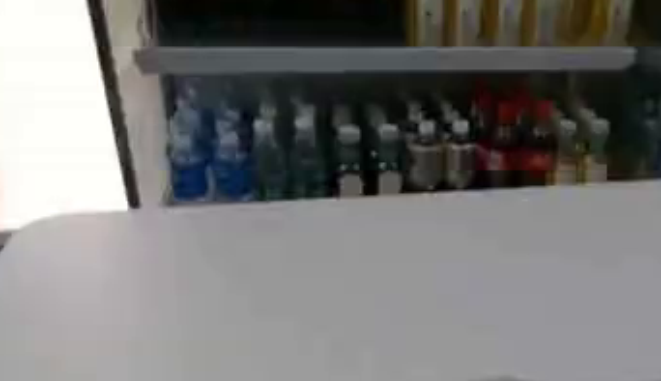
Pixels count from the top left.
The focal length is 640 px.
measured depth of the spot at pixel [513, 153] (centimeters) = 121.9
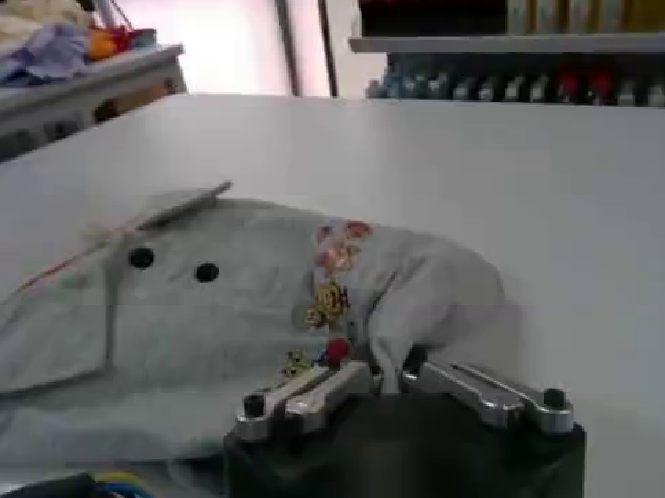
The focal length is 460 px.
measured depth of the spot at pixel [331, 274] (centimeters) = 26.9
